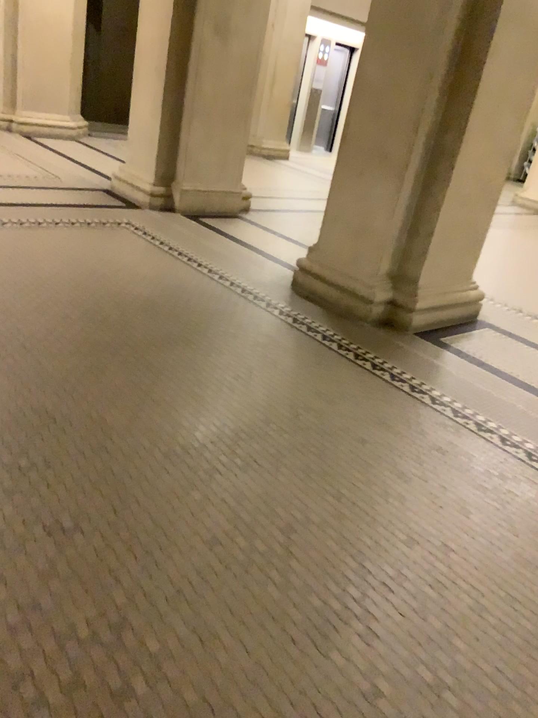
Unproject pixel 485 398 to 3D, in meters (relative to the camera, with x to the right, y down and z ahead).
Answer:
(1.10, 0.24, 3.03)

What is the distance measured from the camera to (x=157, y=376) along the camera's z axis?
2576 mm

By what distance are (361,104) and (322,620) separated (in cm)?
300

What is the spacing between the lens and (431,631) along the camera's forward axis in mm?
1593

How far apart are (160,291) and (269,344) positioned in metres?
0.83

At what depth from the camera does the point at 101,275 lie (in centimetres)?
361

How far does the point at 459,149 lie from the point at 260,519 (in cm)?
252

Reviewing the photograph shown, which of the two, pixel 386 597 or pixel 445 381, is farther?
pixel 445 381

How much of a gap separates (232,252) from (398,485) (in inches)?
113

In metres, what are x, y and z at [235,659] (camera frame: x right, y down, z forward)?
(-0.08, 0.72, 1.40)

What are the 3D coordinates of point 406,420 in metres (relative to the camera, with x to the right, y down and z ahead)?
(0.62, 0.31, 2.66)

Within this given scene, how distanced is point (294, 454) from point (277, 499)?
296mm

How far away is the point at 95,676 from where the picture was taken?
1293mm

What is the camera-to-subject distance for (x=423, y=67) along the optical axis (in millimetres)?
3279

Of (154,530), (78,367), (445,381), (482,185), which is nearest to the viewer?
(154,530)

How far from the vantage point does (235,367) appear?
2.81m

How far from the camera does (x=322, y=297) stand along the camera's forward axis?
154 inches

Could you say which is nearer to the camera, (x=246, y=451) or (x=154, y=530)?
(x=154, y=530)

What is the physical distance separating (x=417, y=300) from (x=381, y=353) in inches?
25.9

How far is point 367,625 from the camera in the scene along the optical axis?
5.14 feet

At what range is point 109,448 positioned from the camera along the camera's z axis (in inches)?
80.6

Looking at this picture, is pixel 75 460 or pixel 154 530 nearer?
pixel 154 530

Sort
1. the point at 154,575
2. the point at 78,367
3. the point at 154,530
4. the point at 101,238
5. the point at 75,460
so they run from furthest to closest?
the point at 101,238 → the point at 78,367 → the point at 75,460 → the point at 154,530 → the point at 154,575
